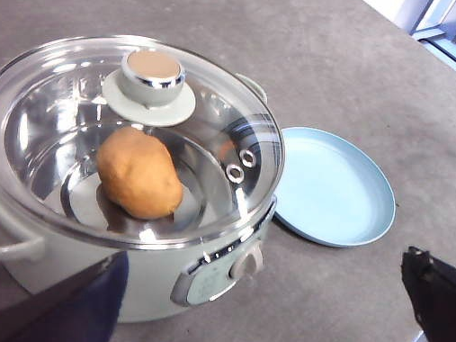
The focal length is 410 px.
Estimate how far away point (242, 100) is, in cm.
42.2
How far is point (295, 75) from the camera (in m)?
0.73
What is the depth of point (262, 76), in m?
0.70
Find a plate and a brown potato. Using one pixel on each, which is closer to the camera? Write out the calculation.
Plate: at (335, 199), depth ≈ 54.9 cm
Brown potato: at (139, 179), depth ≈ 34.9 cm
Depths: 34.9 < 54.9
Answer: brown potato
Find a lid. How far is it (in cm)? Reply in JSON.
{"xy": [48, 113], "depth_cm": 35.8}
